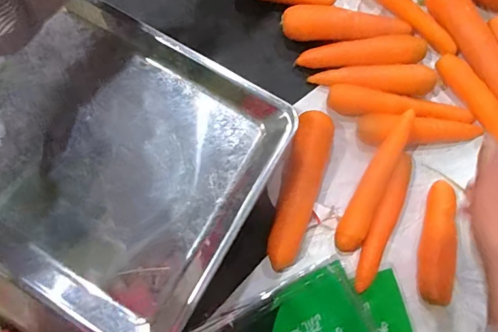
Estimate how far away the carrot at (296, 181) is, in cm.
44.6
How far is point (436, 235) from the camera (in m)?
0.421
